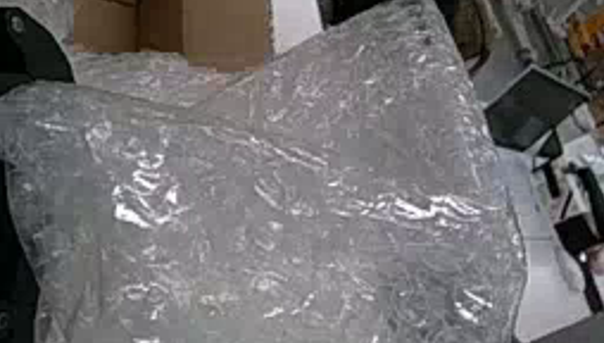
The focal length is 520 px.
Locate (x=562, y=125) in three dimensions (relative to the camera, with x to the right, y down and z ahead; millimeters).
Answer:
(698, -125, 1351)

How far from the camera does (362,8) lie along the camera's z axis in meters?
1.463

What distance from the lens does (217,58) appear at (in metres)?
0.420

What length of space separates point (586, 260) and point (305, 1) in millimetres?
1099

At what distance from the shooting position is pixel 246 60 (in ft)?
1.398

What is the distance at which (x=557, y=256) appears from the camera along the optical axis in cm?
127.9

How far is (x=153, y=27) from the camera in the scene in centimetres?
49.5

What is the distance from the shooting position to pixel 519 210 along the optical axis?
1.234 m

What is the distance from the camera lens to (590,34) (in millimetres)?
5644

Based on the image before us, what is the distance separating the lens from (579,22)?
564.6 cm

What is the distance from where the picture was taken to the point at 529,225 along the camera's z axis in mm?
1235

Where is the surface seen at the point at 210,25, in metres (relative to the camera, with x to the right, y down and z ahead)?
(-0.077, -0.124, 0.432)

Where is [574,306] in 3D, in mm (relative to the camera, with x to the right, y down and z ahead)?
(655, 323, 1231)
